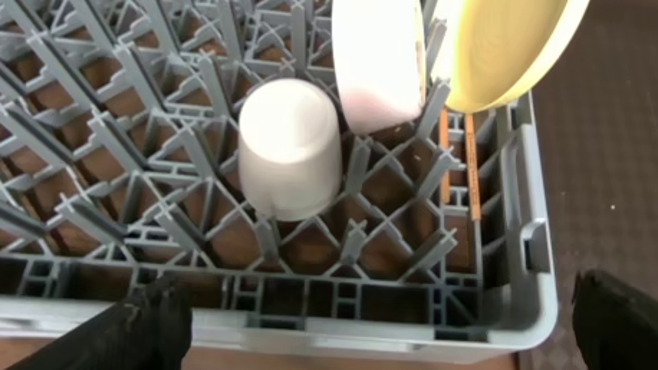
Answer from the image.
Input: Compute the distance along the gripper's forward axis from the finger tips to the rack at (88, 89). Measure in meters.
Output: 0.264 meters
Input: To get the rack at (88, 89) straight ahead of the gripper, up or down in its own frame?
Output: Down
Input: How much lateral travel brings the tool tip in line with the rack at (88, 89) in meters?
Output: Left: 0.222 meters
